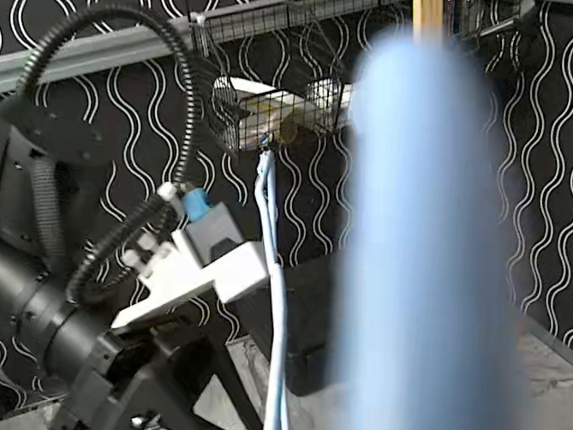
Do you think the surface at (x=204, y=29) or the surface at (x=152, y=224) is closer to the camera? the surface at (x=152, y=224)
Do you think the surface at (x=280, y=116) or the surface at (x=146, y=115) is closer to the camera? the surface at (x=280, y=116)
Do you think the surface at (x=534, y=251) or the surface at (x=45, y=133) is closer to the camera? the surface at (x=45, y=133)
